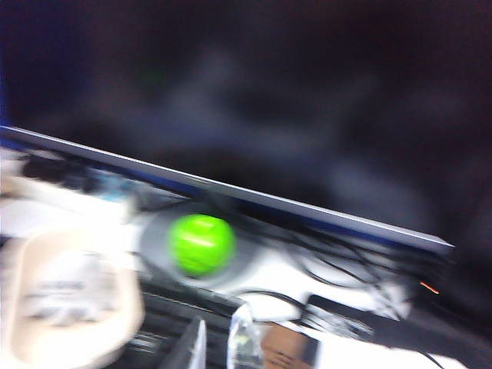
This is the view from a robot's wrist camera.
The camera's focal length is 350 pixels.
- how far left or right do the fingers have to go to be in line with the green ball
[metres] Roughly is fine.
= left: 0.06
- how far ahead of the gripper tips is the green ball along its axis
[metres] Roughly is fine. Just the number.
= 0.28
